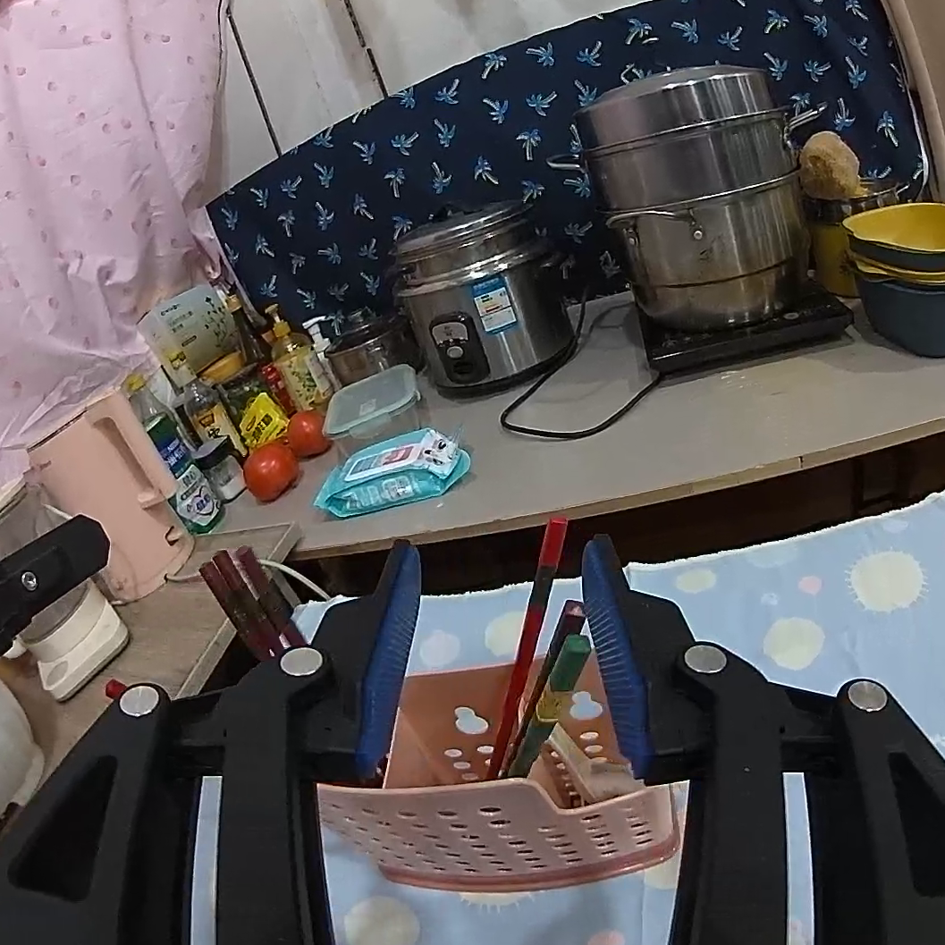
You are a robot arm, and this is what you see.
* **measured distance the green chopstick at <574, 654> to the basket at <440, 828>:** 14 cm
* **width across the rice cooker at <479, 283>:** 23 cm
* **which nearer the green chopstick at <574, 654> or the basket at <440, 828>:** The green chopstick
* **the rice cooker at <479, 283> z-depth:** 76 cm
